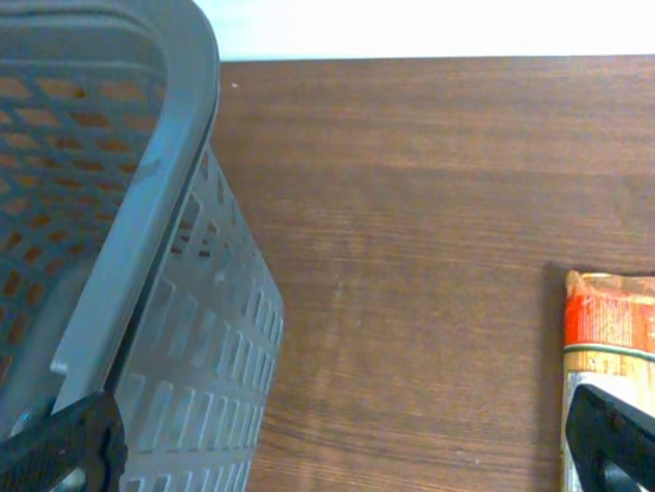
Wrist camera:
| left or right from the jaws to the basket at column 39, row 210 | left |
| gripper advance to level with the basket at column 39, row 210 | 28 centimetres |
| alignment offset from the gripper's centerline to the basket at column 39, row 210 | left 26 centimetres; down 6 centimetres |
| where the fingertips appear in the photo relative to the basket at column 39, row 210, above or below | below |
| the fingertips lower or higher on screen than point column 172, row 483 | higher |
